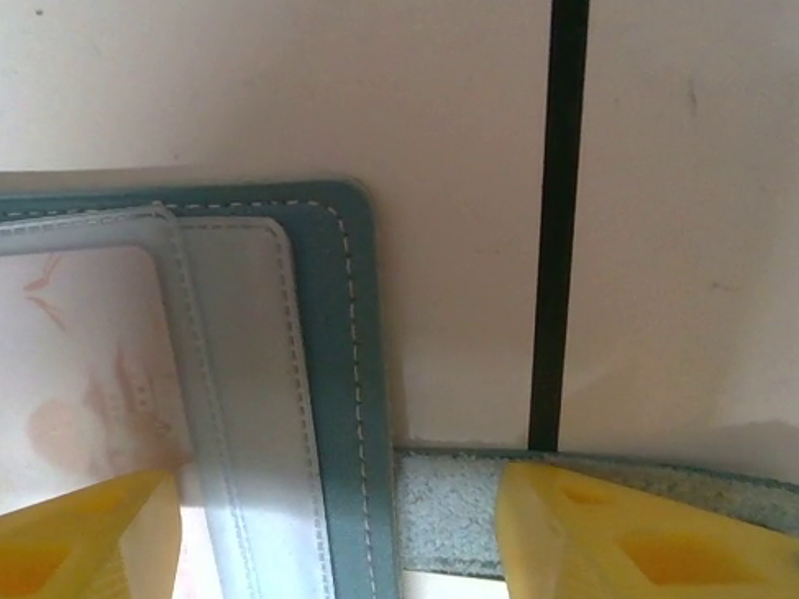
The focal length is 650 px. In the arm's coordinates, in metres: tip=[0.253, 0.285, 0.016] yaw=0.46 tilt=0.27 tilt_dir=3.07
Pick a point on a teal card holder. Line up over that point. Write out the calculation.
Teal card holder: at (348, 353)
Going straight down, the gripper lands at: (344, 485)
Error right in the picture ≈ 0.001 m
Error up in the picture ≈ 0.022 m
Picture right, in the arm's axes = (cos(yaw), sin(yaw)) = (cos(0.46), sin(0.46)) = (0.896, 0.444)
Picture up, in the arm's axes = (-sin(yaw), cos(yaw)) = (-0.444, 0.896)
Move = error right × picture right + error up × picture up = 0.001 × (0.896, 0.444) + 0.022 × (-0.444, 0.896) = (-0.009, 0.020) m
New position = tip + move = (0.253, 0.285) + (-0.009, 0.020) = (0.244, 0.305) m
Length of the move = √((-0.009)² + 0.020²) = 0.022 m
Lined up before the move (within 0.02 m)? 0.022 ≥ 0.02, so no
